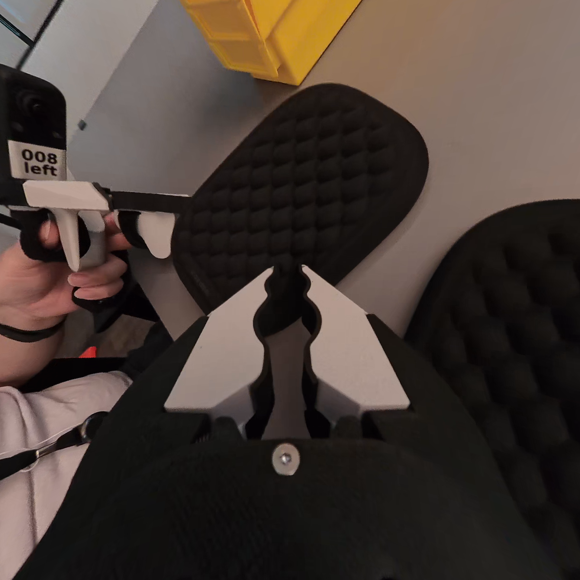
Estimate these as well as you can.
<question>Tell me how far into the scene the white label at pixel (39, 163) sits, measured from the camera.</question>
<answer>21.6cm</answer>
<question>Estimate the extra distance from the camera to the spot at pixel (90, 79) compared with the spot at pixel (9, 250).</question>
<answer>179.6cm</answer>
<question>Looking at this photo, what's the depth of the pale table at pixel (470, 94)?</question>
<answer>15.4cm</answer>
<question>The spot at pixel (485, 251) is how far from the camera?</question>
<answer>11.4cm</answer>
